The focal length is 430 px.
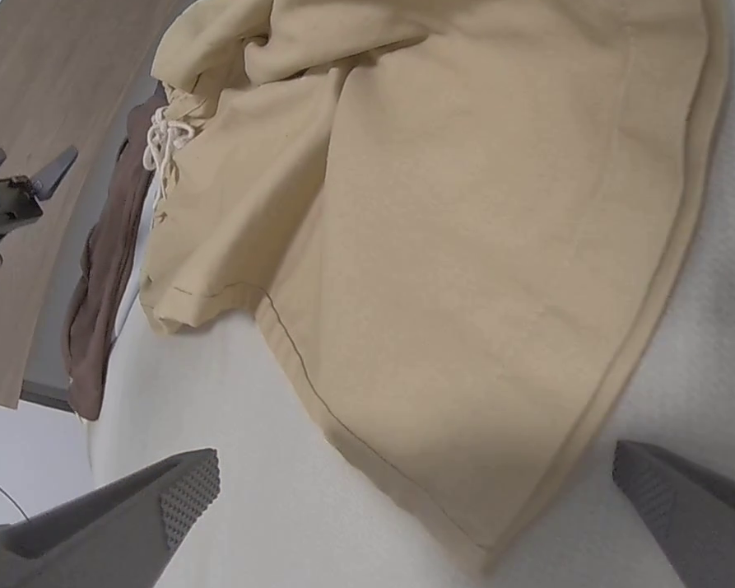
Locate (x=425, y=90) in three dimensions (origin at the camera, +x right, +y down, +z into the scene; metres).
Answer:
(0.020, -0.072, 0.141)

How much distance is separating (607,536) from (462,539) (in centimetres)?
3.4

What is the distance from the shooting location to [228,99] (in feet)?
0.986

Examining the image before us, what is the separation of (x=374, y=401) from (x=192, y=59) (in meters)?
0.266

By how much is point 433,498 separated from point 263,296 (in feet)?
0.413

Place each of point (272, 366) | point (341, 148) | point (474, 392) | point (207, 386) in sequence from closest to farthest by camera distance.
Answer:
point (474, 392) < point (341, 148) < point (272, 366) < point (207, 386)

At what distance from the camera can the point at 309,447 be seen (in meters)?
0.142

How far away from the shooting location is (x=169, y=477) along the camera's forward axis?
8.2 centimetres

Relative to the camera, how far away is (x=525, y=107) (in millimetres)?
105

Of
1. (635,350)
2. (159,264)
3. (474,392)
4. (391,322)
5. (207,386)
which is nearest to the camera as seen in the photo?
(635,350)

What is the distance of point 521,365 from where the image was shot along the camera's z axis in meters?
0.091

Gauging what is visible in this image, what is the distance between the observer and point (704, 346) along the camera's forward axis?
61 millimetres

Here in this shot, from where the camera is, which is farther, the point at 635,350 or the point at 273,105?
the point at 273,105

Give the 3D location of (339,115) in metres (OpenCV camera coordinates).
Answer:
(-0.012, -0.070, 0.160)

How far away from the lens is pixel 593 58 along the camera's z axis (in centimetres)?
8.9

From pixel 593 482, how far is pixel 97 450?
0.545 meters

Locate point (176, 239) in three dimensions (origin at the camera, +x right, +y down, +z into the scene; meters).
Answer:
(-0.155, -0.041, 0.332)

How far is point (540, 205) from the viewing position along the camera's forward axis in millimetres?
96

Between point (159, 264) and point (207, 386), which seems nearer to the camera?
point (207, 386)

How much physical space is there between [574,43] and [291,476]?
16.2 centimetres

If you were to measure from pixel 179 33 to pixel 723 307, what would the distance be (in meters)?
0.442

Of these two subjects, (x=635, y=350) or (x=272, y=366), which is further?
(x=272, y=366)

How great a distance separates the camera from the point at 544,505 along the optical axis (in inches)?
3.07
